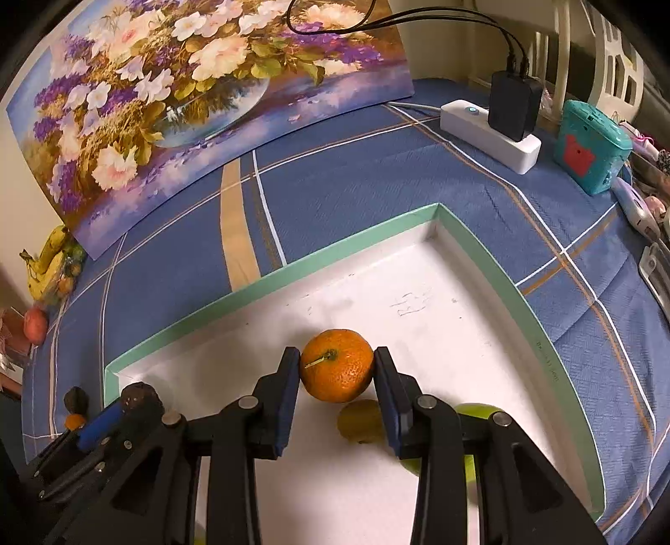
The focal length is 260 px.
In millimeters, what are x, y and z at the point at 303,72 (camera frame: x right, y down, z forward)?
(-38, -274, 241)

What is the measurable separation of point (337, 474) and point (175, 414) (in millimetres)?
94

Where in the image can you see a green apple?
[478, 411]

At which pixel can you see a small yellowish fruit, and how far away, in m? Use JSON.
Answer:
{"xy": [358, 421], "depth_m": 0.109}

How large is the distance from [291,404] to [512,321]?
12.3cm

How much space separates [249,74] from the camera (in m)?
0.223

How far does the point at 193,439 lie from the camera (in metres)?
0.061

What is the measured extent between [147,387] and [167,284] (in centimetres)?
10.6

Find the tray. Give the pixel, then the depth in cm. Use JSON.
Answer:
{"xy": [272, 281], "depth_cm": 15.4}

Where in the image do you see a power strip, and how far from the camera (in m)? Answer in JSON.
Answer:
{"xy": [488, 134], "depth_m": 0.192}

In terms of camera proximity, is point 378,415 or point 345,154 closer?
point 378,415

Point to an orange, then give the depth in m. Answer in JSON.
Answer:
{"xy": [337, 365], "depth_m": 0.107}

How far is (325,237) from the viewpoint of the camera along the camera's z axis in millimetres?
188

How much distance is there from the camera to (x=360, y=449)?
0.387ft

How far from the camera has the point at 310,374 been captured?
109mm

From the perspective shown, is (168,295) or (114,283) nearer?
(168,295)

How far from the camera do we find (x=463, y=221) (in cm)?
17.1

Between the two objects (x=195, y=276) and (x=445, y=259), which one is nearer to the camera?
(x=445, y=259)

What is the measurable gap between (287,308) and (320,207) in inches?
3.54

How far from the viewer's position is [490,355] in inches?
4.90

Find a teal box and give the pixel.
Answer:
(591, 147)

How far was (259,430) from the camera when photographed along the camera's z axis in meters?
0.067

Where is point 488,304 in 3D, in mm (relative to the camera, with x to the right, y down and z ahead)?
(94, 10, 136)
